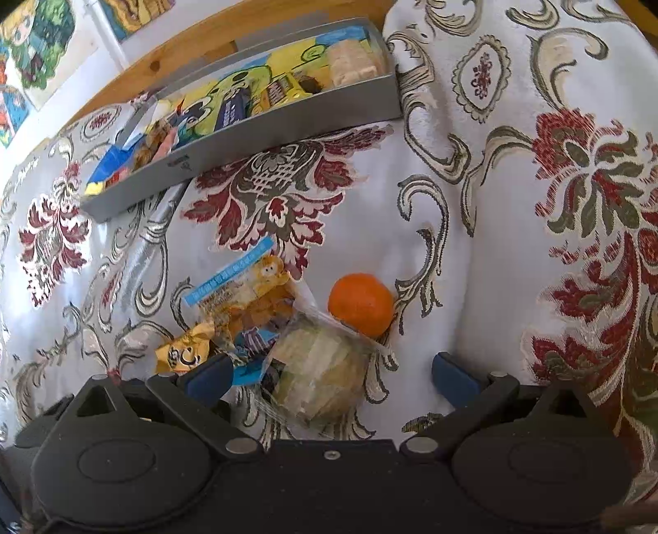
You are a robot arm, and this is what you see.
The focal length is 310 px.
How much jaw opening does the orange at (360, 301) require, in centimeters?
My estimate is 3.6 centimeters.
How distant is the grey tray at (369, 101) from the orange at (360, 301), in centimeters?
That's roughly 14.2 centimeters.
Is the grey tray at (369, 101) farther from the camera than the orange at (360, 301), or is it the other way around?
The farther one is the grey tray.
